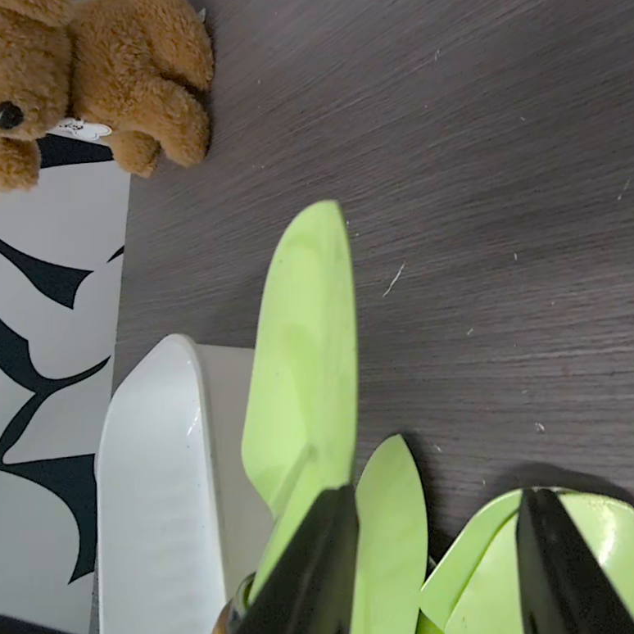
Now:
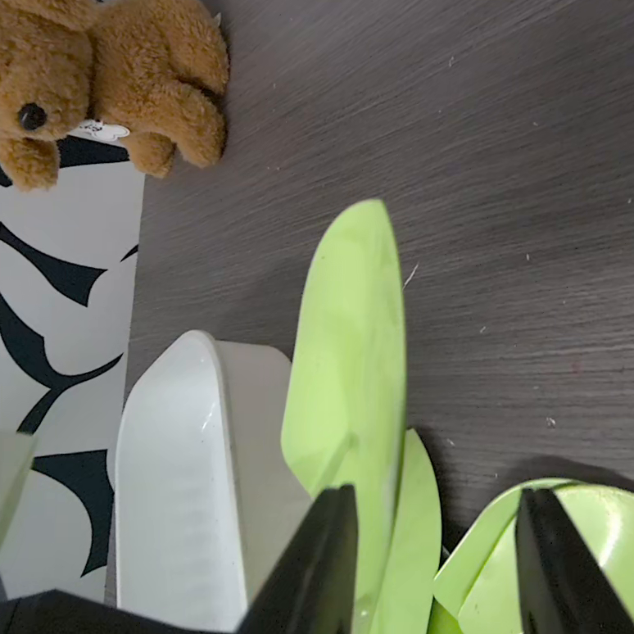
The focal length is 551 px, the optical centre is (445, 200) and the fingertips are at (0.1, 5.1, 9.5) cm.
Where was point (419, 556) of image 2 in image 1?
[403, 568]
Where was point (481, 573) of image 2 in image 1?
[469, 584]
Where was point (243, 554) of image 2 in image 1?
[223, 563]
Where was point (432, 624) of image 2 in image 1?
out of view
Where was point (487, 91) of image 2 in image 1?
[474, 85]
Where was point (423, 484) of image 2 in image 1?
[410, 492]
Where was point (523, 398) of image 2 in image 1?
[512, 402]
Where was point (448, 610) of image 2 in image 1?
[435, 622]
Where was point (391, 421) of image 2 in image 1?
[347, 431]
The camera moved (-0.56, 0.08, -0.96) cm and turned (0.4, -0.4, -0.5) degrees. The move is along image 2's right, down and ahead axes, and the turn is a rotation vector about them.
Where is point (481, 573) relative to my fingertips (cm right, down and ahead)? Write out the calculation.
Same point in image 1: (469, 584)
Lens distortion: small
Corrected for the turn = (469, 584) rotated by (-0.4, 0.4, 0.5) degrees = (470, 590)
Disparity in y = 590 - 573 = 17 px
Pixels from centre = 590 - 200 = 390 px
Depth = (focal length * move down - pixels from centre * move ahead) / disparity = (551 * 0.08 - 390 * (-0.96)) / 17 = (44.08 - (-374.4)) / 17 = 418.48 / 17 = 24.6 cm
Right of the camera ~ 1.6 cm
Down from the camera ~ 15.6 cm
Offset = (right, down, depth) - fingertips = (1.6, 15.6, 24.6) - (0.1, 5.1, 9.5) = (1.5, 10.5, 15.1) cm
Would the fingertips close on that exact spot? no
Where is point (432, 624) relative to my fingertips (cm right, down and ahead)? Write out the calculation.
Same point in image 1: out of view, so can't triangulate
Estimated depth ~ 25.4 cm
Right of the camera ~ -0.6 cm
Down from the camera ~ 18.2 cm
Offset = (right, down, depth) - fingertips = (-0.6, 18.2, 25.4) - (0.1, 5.1, 9.5) = (-0.7, 13.1, 15.9) cm
Would the fingertips close on that exact spot? no
